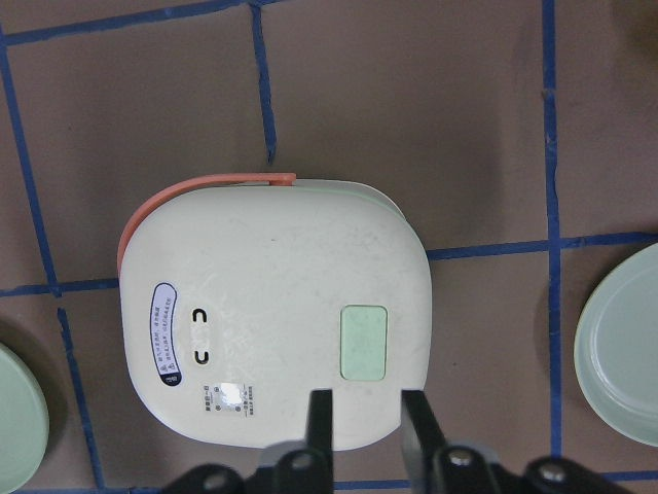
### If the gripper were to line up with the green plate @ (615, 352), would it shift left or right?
Right.

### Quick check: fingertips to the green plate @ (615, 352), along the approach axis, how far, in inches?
10.4 inches.

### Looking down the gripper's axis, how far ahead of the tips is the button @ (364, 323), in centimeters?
10.4 centimeters.

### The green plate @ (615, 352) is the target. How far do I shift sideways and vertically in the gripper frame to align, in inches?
Right 9.6 inches, down 2.4 inches.

